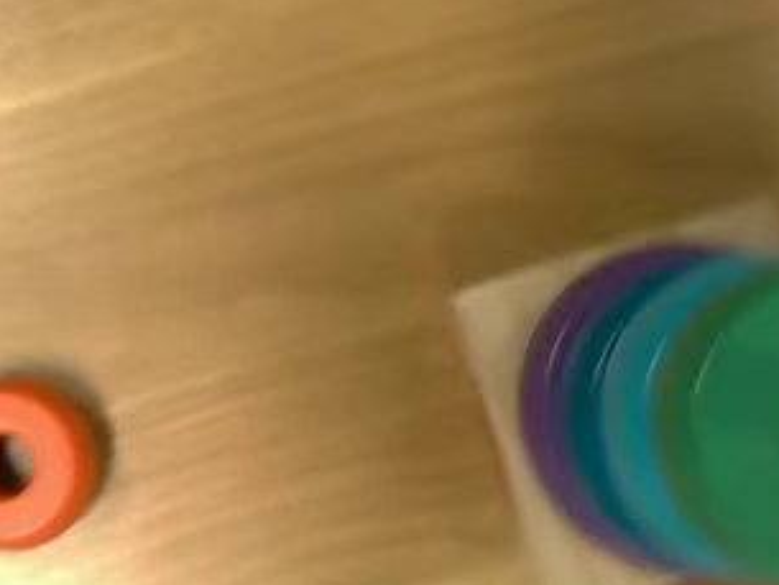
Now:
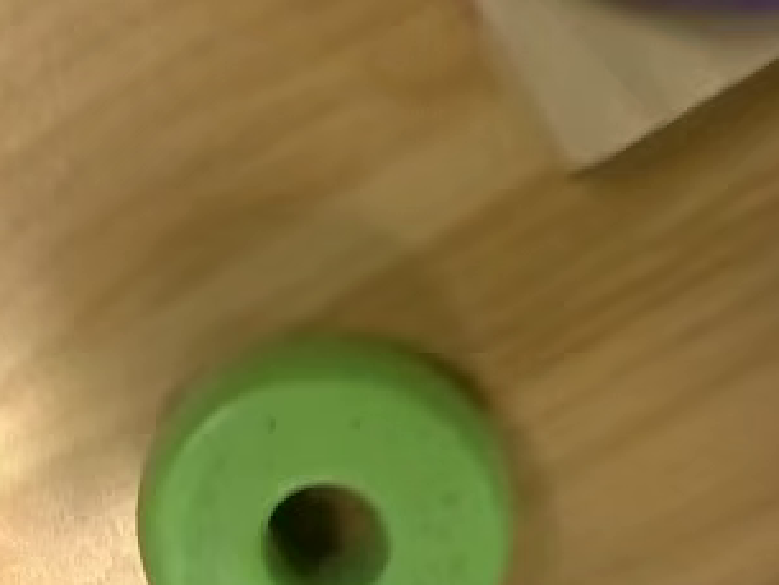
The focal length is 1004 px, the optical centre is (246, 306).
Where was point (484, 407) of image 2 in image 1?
out of view
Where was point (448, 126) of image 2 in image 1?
[488, 563]
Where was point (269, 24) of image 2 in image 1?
[404, 484]
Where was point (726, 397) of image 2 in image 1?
out of view
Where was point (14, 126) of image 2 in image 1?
[252, 501]
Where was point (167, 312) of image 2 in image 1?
out of view
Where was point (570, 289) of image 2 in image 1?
out of view
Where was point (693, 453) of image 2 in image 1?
out of view
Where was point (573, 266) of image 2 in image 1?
out of view
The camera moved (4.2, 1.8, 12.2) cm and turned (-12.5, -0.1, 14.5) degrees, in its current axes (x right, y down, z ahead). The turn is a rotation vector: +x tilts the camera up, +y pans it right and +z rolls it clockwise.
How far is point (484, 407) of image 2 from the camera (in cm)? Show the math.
Match in image 1: out of view, so can't triangulate
Depth ≈ 15.3 cm
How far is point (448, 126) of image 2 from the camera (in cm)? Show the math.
Match in image 1: (488, 563)
Lens distortion: small
With the camera's turn undone = (488, 563) rotated by (12.5, 0.1, -14.5) degrees = (512, 274)
Parallax in y = 274 - 126 = 148 px
Pixels from centre = 274 - 306 = -32 px
Depth = (focal length · move down - pixels from centre · move ahead) / parallax = (1004 · 1.8 - (-32) · 12.2) / 148 = (1807.2 - (-390.4)) / 148 = 2197.6 / 148 = 14.8 cm
